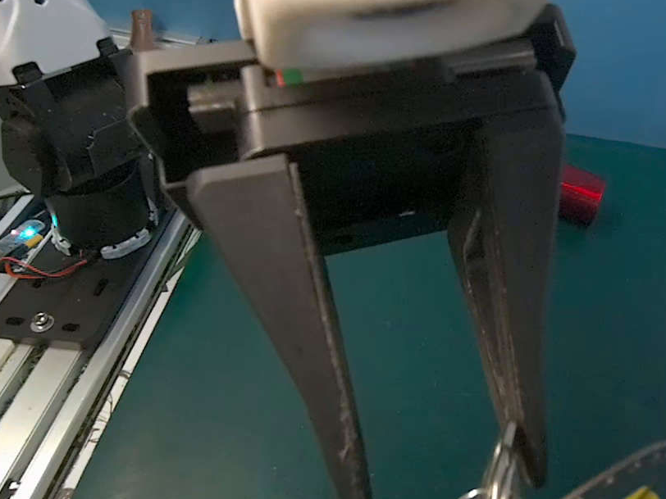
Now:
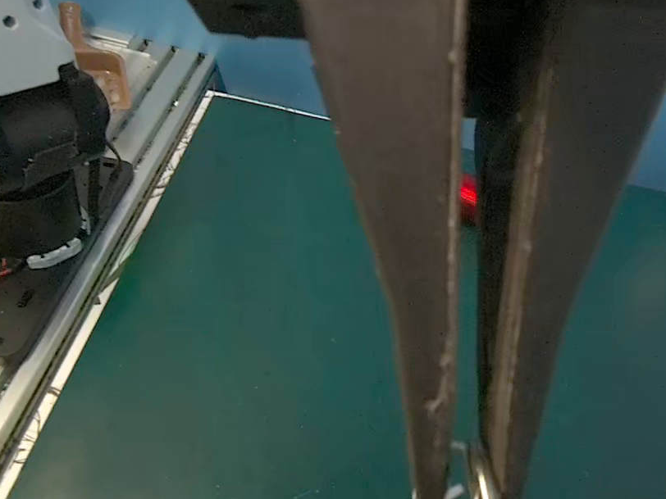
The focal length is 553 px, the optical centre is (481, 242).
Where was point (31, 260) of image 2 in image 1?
[104, 251]
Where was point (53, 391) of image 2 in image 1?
[125, 374]
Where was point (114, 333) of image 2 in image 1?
[180, 320]
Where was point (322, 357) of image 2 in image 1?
[377, 340]
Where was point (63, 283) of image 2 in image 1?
[134, 272]
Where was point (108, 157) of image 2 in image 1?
hidden
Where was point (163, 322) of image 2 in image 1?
[224, 308]
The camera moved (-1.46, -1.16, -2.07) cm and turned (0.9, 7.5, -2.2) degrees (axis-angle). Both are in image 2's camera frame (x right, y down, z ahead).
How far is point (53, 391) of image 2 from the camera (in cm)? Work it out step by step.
Same point in image 1: (125, 374)
Lens distortion: small, but non-square pixels can throw off triangulation
Depth ~ 36.2 cm
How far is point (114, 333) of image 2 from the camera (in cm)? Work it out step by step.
Same point in image 1: (180, 320)
Lens distortion: small
Corrected for the turn = (180, 320) rotated by (-0.9, -7.5, 2.2) degrees = (74, 322)
Disparity in x = 74 - 114 = -40 px
Pixels from centre = 74 - 481 = -407 px
Depth = (focal length * move right - pixels from centre * move ahead) / disparity = (553 * (-1.46) - (-407) * (-2.07)) / (-40) = (-807.38 - 842.49) / (-40) = -1649.87 / (-40) = 41.2 cm
